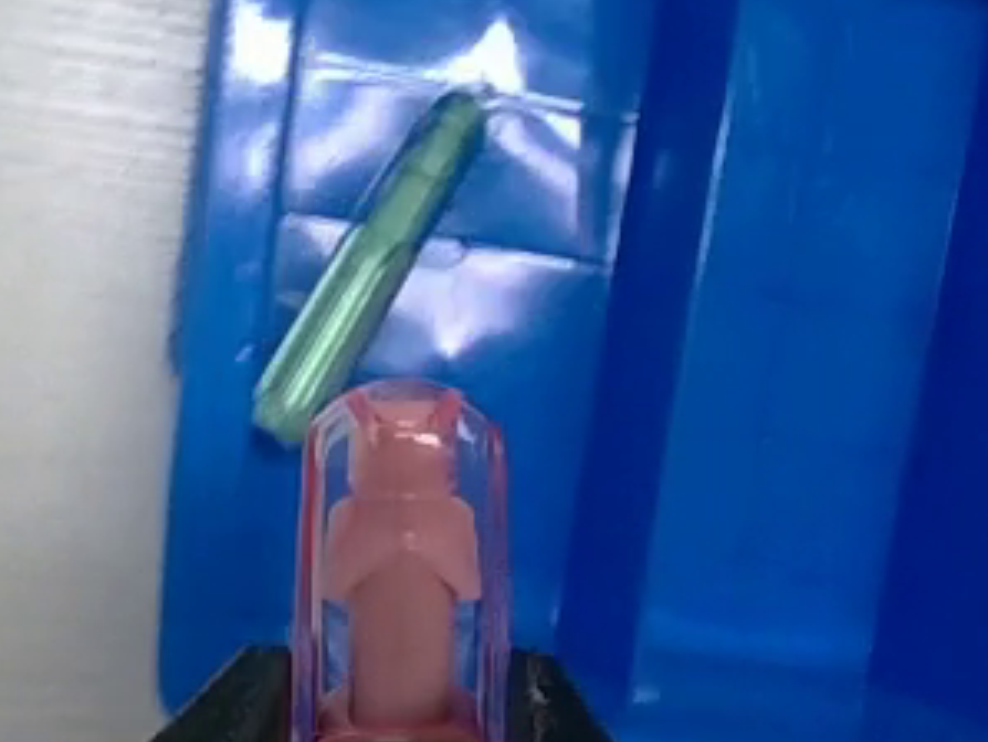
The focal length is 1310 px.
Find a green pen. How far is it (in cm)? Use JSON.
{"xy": [376, 256], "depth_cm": 28.3}
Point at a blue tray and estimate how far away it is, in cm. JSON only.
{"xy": [973, 279], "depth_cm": 30.5}
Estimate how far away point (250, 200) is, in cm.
21.3
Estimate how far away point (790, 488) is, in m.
0.318
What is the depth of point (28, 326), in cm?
28.8
